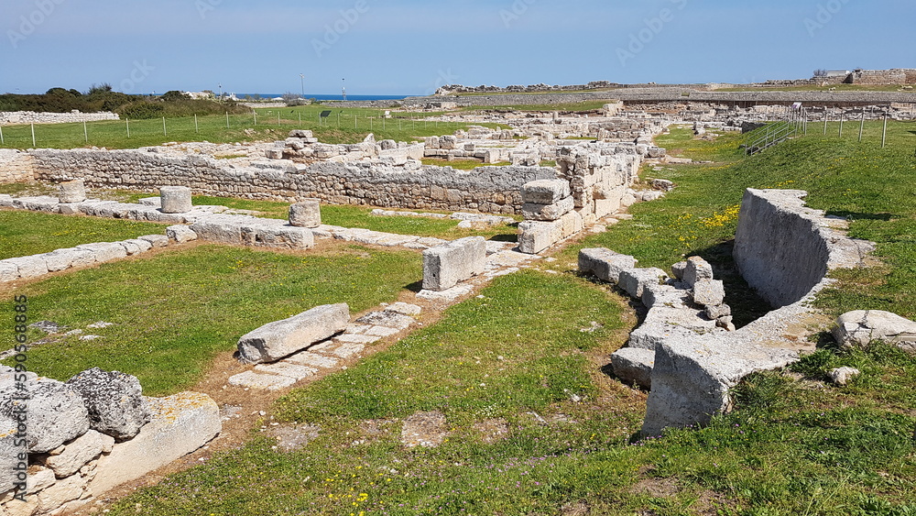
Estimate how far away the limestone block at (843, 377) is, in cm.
528.9
